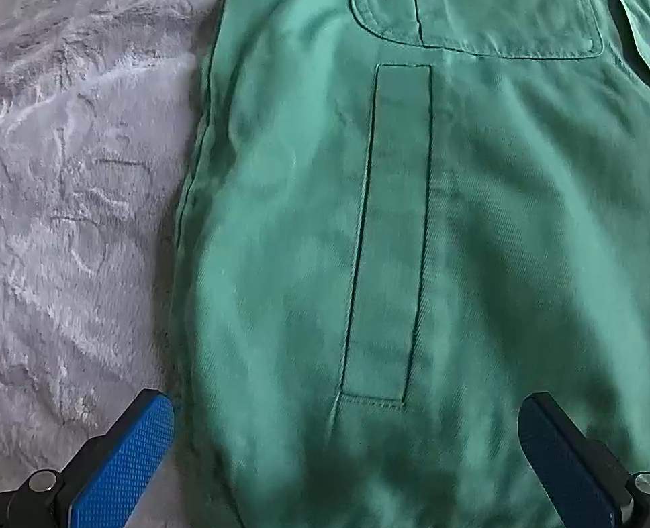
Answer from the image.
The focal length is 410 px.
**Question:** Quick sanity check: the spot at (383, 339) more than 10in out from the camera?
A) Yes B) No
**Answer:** B)

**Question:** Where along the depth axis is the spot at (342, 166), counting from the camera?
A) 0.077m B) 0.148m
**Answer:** B)

